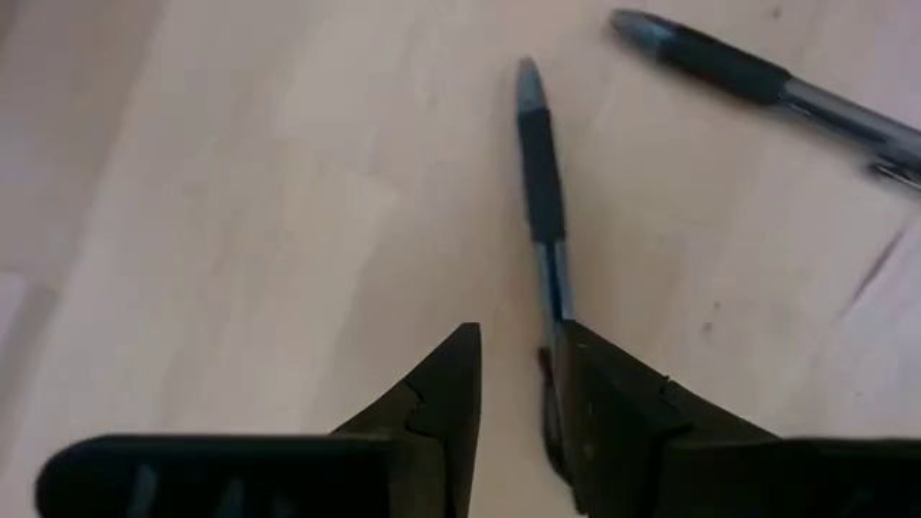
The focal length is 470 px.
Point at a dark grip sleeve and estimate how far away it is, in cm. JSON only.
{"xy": [536, 134], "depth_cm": 13.9}
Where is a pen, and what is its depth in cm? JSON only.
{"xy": [746, 76], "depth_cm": 13.4}
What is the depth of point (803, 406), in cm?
14.7
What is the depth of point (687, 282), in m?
0.145
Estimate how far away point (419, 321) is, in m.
0.150
